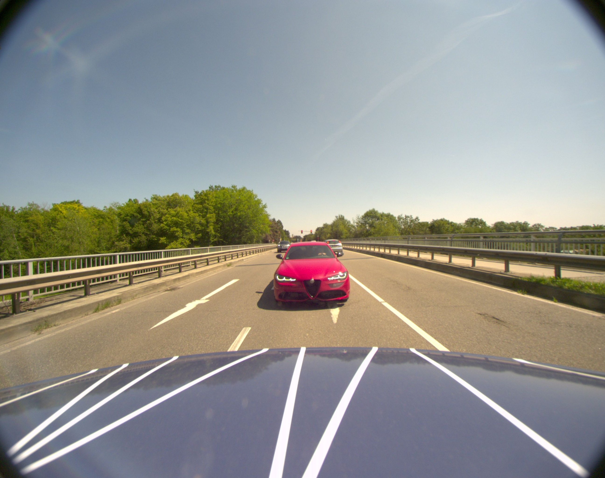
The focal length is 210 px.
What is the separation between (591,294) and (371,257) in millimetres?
12357

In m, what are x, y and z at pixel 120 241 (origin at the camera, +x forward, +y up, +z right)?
(36.40, 0.04, -31.45)

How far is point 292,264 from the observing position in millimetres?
5849

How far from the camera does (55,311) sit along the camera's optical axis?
4.78 meters

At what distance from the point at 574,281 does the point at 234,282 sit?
424 inches

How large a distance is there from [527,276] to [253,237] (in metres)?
46.6

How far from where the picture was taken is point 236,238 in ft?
155

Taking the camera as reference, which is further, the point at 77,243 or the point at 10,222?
the point at 10,222

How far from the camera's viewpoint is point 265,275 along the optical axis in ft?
33.2

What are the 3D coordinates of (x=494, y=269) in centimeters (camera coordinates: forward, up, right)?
(836, -109, 749)

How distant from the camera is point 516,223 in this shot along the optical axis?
2683 inches

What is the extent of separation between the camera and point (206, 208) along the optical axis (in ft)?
135

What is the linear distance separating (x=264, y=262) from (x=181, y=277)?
7259 millimetres

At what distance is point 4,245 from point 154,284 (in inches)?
2182

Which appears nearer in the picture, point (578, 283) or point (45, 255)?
point (578, 283)

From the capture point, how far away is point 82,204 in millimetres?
61644

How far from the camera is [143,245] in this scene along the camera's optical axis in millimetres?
34424

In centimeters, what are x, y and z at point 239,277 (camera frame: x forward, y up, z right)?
(985, -169, -296)

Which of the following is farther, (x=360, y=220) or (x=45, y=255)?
(x=360, y=220)

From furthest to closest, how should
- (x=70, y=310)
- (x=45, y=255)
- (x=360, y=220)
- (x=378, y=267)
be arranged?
(x=360, y=220) → (x=45, y=255) → (x=378, y=267) → (x=70, y=310)

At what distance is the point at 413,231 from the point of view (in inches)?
2158

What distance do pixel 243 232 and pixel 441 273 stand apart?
141 ft

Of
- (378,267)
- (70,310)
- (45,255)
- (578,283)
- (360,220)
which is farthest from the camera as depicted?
(360,220)
